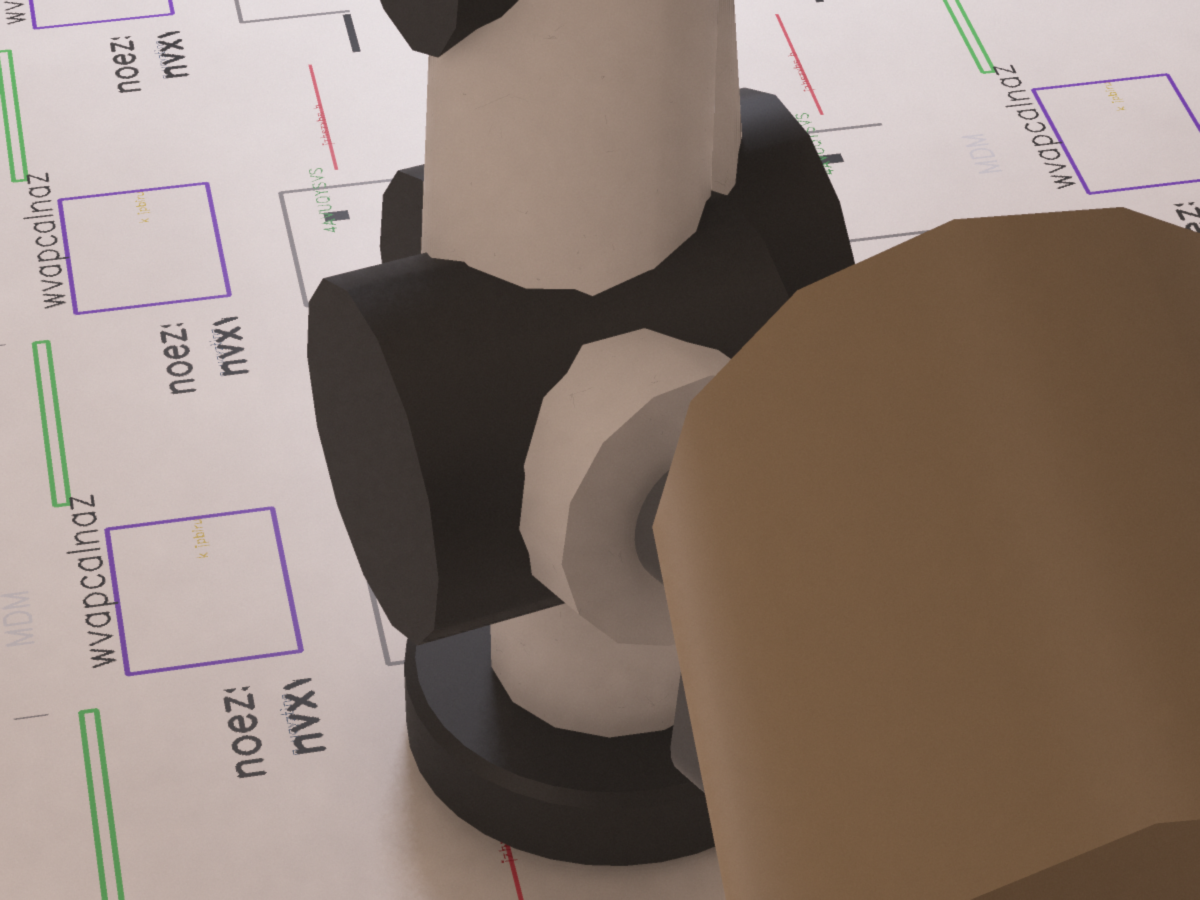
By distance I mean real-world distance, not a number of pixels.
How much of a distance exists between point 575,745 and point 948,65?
19.33 inches

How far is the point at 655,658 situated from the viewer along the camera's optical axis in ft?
3.65

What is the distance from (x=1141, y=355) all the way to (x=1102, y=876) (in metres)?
0.09

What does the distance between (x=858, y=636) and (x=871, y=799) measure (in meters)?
0.03

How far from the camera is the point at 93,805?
1.16m

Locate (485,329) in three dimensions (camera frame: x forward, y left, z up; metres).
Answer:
(0.944, 0.032, 0.034)

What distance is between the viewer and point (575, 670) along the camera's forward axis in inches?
43.96

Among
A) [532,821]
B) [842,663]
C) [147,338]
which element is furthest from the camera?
[147,338]

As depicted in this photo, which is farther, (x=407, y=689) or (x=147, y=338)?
(x=147, y=338)

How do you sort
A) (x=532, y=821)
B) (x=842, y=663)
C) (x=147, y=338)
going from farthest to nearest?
1. (x=147, y=338)
2. (x=532, y=821)
3. (x=842, y=663)

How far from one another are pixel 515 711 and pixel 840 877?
72.7cm

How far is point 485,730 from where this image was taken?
1.14m

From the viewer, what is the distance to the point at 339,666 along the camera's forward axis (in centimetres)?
120.8

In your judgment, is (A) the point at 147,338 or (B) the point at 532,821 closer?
(B) the point at 532,821

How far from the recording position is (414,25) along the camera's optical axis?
98.9cm

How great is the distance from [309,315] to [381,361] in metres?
0.07

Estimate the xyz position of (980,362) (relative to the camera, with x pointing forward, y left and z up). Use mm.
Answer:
(459, -52, 12)

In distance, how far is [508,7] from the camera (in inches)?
37.59

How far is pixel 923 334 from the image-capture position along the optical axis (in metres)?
0.47

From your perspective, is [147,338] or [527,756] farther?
[147,338]

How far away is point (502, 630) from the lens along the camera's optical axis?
44.66 inches

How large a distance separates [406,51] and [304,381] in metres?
0.24

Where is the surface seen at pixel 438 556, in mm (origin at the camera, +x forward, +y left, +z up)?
(937, 45, -30)
